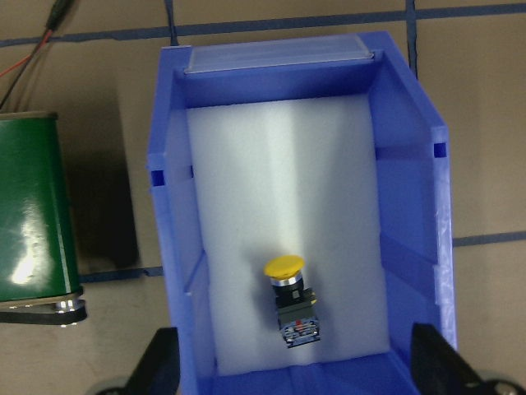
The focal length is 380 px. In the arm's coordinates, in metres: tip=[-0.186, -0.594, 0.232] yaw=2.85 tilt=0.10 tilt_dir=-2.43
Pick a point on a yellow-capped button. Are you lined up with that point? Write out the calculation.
Yellow-capped button: at (285, 267)
Where the gripper would land: (266, 251)
Error right in the picture: about 0.016 m
Error up in the picture: about -0.011 m
Picture right, in the arm's axes = (cos(yaw), sin(yaw)) = (cos(2.85), sin(2.85)) = (-0.958, 0.287)
Picture up, in the arm's axes = (-sin(yaw), cos(yaw)) = (-0.287, -0.958)
Move = error right * picture right + error up * picture up = 0.016 * (-0.958, 0.287) + (-0.011) * (-0.287, -0.958) = (-0.012, 0.015) m
New position = tip + move = (-0.186, -0.594) + (-0.012, 0.015) = (-0.198, -0.579) m
Distance to move = sqrt((-0.012)^2 + 0.015^2) = 0.019 m
Lined up (within 0.02 m)? 0.019 < 0.02, so yes
